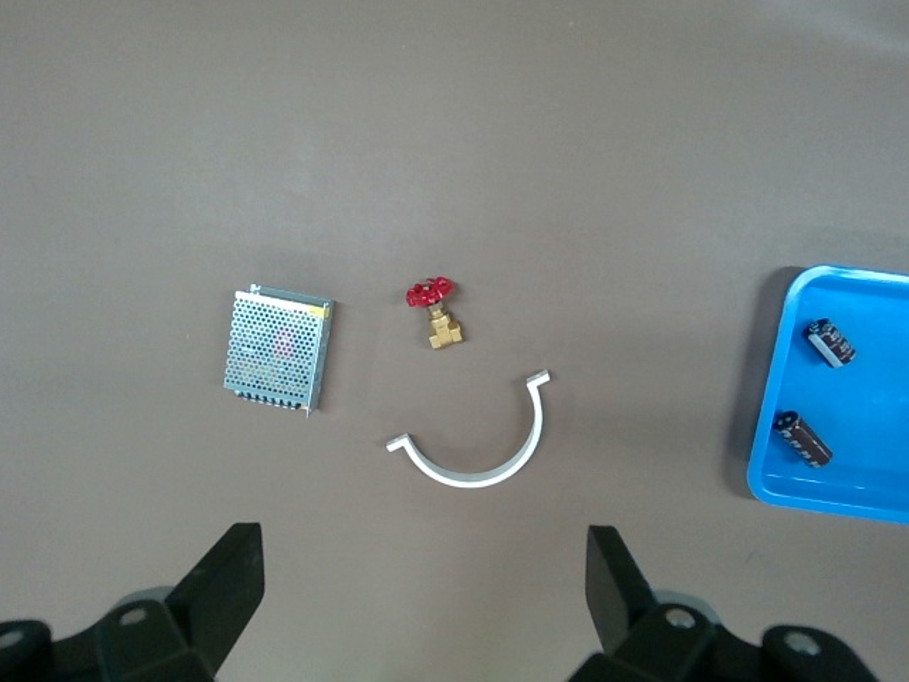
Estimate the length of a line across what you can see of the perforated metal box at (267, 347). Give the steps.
Physical size: about 10.5 cm
Opposite edges: (229, 341), (324, 356)
Size in the image = sqrt((324 - 229)^2 + (356 - 341)^2) = 96 px
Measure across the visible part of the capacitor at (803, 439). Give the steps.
Physical size: about 7.1 cm
Opposite edges: (780, 415), (827, 464)
Size in the image = sqrt((827 - 780)^2 + (464 - 415)^2) = 68 px
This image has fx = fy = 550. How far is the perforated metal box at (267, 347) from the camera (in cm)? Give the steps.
Depth = focal length * physical size / size in the image = 550 * 10.5 / 96 = 60.2 cm
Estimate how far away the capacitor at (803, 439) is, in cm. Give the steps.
Depth = focal length * physical size / size in the image = 550 * 7.1 / 68 = 57.4 cm
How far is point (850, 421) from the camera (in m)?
0.611
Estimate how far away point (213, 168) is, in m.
0.608
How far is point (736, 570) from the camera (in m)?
0.644
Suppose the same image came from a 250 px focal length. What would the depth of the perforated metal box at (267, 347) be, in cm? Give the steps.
Depth = focal length * physical size / size in the image = 250 * 10.5 / 96 = 27.3 cm
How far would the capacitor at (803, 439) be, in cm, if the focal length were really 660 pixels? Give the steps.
Depth = focal length * physical size / size in the image = 660 * 7.1 / 68 = 68.9 cm
